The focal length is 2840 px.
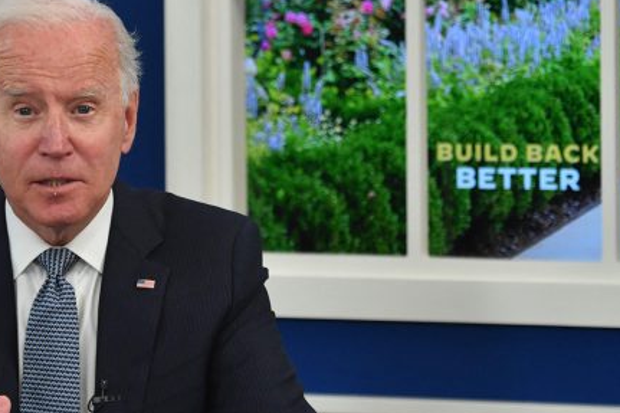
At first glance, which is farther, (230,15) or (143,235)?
(230,15)

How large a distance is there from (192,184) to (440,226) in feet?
1.70

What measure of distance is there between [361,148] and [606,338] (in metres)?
0.73

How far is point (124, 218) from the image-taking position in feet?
12.4

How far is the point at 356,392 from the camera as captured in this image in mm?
5451

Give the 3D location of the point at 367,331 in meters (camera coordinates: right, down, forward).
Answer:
(0.11, 0.24, 5.43)

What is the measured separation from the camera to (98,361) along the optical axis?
11.7ft

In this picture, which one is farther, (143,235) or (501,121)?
(501,121)

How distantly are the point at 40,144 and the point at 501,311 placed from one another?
76.2 inches

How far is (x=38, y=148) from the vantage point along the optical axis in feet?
11.6

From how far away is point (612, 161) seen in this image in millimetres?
5368

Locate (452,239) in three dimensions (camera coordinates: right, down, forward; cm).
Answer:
(28, 7, 564)

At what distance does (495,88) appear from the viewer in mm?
5619

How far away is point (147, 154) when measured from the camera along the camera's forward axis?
5590 mm

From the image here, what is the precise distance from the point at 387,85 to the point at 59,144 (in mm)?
2244

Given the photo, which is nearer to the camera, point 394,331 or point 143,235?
point 143,235

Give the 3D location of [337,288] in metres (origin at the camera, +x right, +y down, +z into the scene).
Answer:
(0.05, 0.16, 5.40)

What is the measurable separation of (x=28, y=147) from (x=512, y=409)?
1.95m

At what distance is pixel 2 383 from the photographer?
352 cm

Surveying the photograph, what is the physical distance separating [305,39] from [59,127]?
2.28 metres

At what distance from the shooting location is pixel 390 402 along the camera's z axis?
5374mm
